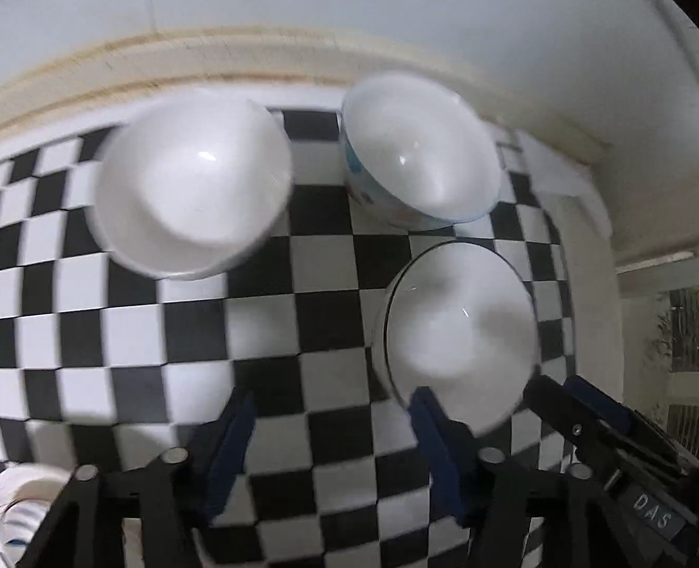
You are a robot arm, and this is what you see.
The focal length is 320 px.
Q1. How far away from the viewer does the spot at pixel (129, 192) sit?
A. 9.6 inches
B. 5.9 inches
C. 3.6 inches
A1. B

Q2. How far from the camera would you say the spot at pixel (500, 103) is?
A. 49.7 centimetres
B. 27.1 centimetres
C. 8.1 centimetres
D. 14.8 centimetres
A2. B

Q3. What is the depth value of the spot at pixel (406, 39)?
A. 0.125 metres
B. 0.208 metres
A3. B

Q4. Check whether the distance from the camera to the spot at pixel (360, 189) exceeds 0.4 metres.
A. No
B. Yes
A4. A

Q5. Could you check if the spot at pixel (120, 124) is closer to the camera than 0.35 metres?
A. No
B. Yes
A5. B

